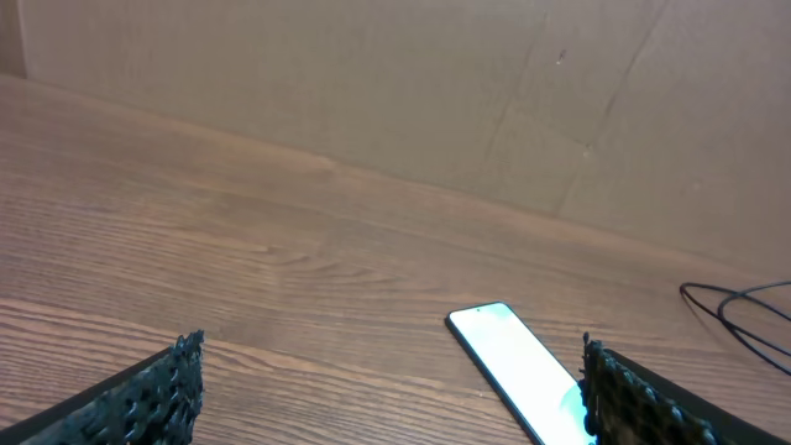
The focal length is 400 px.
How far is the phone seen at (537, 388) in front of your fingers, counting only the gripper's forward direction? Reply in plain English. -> About 6.3 inches, forward only.
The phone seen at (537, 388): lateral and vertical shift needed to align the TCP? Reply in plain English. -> Needs 4.5 inches to the right and 7.4 inches down to point at the phone seen at (537, 388).
